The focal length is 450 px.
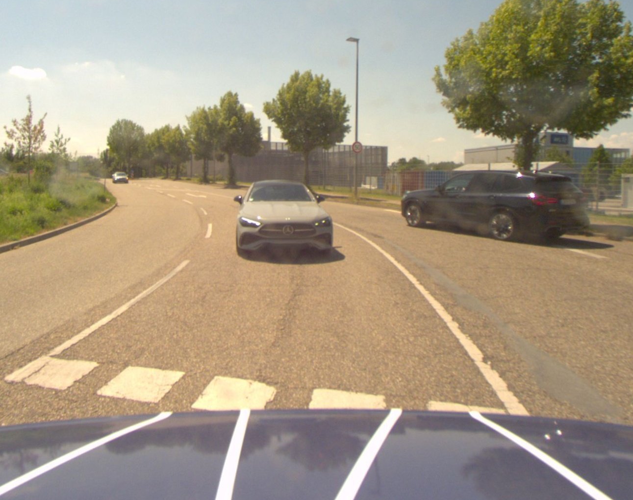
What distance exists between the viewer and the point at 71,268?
7.74m

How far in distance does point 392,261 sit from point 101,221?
1060 cm

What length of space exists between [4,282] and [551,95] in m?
14.7

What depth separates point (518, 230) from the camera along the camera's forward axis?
35.9ft

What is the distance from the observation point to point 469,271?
27.6 ft

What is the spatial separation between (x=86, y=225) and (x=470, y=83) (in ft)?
43.7

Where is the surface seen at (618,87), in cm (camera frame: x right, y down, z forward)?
(813, -459, 1334)

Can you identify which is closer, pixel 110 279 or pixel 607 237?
pixel 110 279

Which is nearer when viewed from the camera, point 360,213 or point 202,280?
point 202,280

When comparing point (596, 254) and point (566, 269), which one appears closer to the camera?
point (566, 269)

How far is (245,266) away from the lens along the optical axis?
27.4 ft

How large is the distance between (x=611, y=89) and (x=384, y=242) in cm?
842

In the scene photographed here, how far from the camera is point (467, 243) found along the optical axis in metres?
11.6

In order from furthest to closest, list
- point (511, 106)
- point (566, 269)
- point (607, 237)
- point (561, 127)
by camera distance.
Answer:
point (511, 106) → point (561, 127) → point (607, 237) → point (566, 269)

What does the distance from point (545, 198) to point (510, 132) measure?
21.0ft

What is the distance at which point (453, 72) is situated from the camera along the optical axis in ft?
49.2

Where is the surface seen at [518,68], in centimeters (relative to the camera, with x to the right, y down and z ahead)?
(538, -502, 1273)

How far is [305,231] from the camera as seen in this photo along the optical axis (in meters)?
8.78

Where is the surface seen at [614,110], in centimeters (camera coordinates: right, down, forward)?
(750, -368, 1252)

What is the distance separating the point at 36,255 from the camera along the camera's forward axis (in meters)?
8.70

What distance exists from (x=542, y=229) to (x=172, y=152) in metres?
62.3

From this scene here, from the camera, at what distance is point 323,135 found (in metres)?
26.2

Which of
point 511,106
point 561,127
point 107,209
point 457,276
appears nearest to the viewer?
point 457,276
